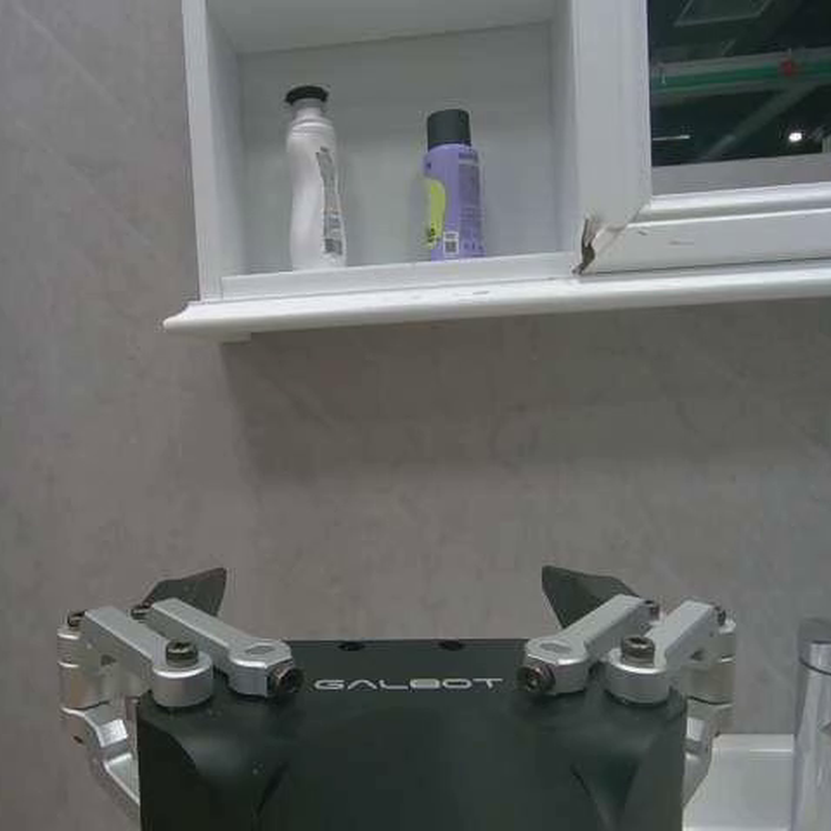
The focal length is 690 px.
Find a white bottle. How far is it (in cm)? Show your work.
Pixel: (315, 182)
Endpoints: (312, 85), (318, 267)
Apparent span = sqrt((318 - 312)**2 + (267 - 85)**2) = 182 px
True span ~ 11.2 cm
Depth = focal length * true span / apparent span = 690 * 11.2 / 182 = 42.5 cm
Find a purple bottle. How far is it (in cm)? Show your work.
Pixel: (452, 184)
Endpoints: (427, 186), (479, 182)
Apparent span = sqrt((479 - 427)**2 + (186 - 182)**2) = 52 px
True span ~ 3.1 cm
Depth = focal length * true span / apparent span = 690 * 3.1 / 52 = 41.1 cm
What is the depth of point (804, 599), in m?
0.44
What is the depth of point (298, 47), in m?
0.44
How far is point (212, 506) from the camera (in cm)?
48.3
